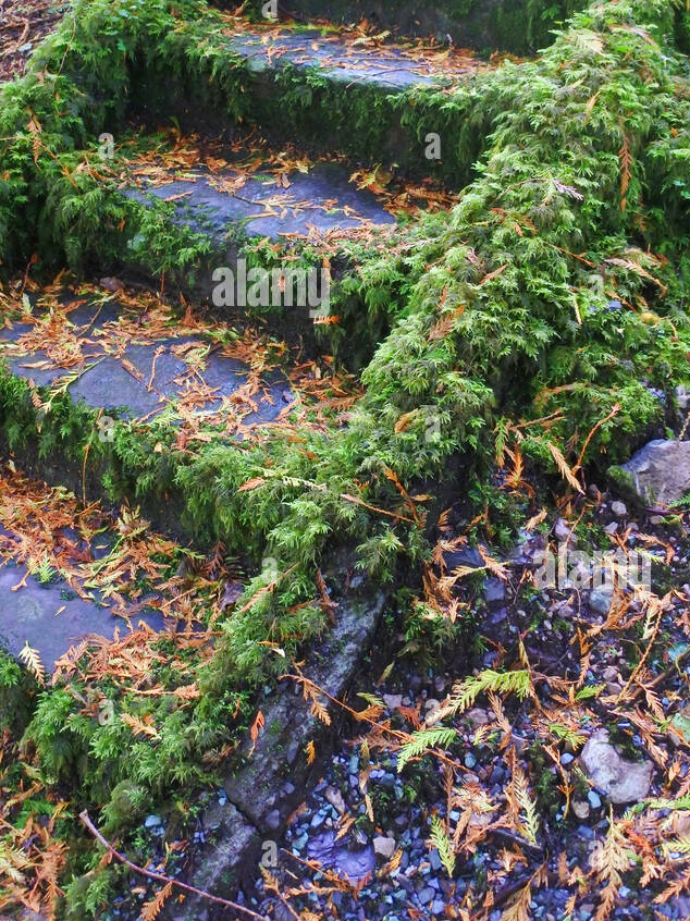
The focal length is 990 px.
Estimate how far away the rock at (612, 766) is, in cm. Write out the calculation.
Edge pixels: (582, 750), (648, 794)
Actual size ~ 20.5 cm
Apparent size = sqrt((648 - 582)**2 + (794 - 750)**2) = 79 px
Depth = focal length * actual size / apparent size = 990 * 20.5 / 79 = 256.9 cm
